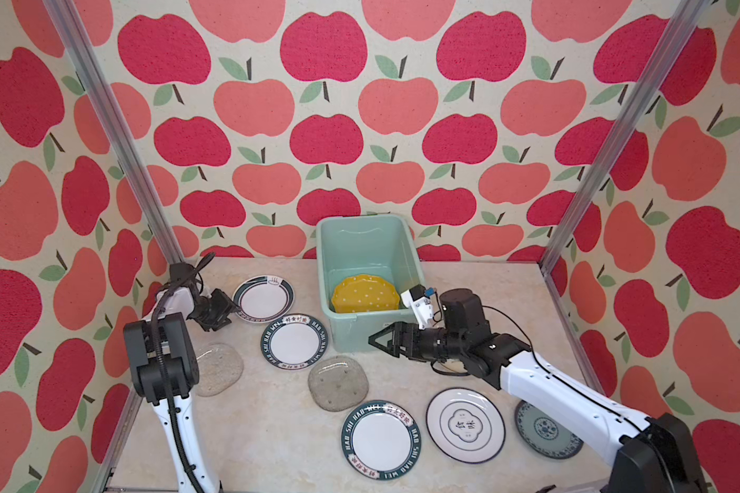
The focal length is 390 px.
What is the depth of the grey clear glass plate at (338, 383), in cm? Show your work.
Real size ≈ 14.9 cm
Edges: (308, 383), (368, 383)
Apparent size = 368 - 308 = 60 px
Depth = focal length · real size / apparent size = 390 · 14.9 / 60 = 96.8 cm
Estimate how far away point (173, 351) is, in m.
0.631
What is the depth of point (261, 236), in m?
1.193
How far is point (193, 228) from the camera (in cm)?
116.9
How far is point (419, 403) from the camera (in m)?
0.937
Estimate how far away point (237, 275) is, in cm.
120.5
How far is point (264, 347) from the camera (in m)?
1.021
